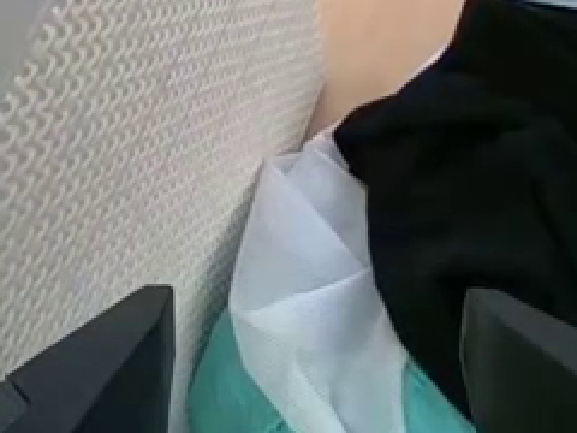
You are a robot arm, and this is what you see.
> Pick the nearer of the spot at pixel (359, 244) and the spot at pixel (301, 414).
spot at pixel (301, 414)
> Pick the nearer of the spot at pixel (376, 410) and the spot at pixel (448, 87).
spot at pixel (376, 410)
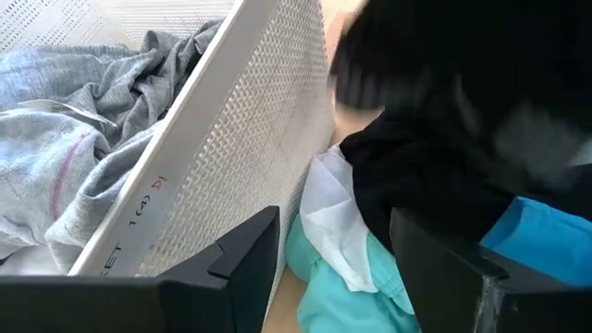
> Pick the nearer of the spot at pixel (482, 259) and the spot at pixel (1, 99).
spot at pixel (482, 259)
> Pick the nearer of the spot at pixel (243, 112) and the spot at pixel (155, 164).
spot at pixel (155, 164)
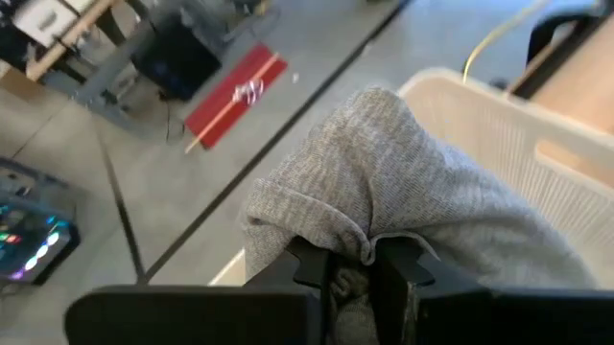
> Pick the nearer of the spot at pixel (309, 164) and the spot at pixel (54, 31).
spot at pixel (309, 164)
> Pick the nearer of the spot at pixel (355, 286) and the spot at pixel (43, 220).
spot at pixel (355, 286)
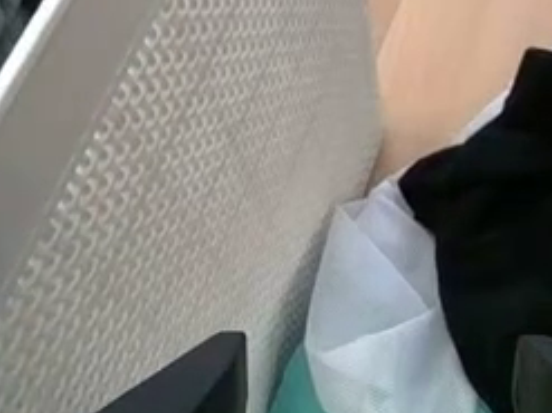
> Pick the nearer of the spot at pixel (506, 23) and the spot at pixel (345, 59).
spot at pixel (345, 59)
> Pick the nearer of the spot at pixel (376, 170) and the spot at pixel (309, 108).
spot at pixel (309, 108)
